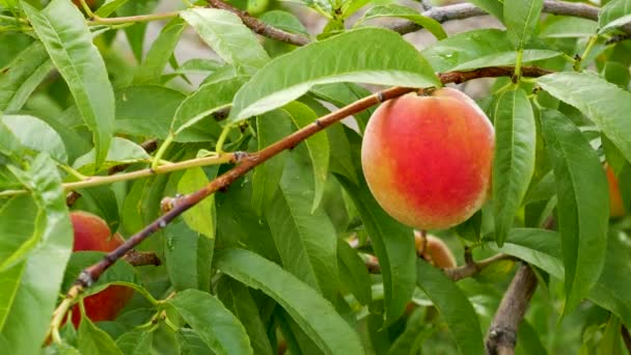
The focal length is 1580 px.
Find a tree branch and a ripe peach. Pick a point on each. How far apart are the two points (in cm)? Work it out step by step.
Tree branch: at (246, 167), depth ≈ 80.1 cm
Ripe peach: at (429, 158), depth ≈ 81.8 cm
Offset across the image ≈ 9.4 cm
Depth offset = 81.8 − 80.1 = 1.7 cm
Straight-line distance = √(offset across the image² + depth offset²) = √(9.4² + 1.7²) = 9.6 cm
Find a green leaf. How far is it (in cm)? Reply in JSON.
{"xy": [333, 67], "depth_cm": 78.7}
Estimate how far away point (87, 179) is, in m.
0.78
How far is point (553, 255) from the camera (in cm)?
98.8
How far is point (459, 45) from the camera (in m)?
0.86
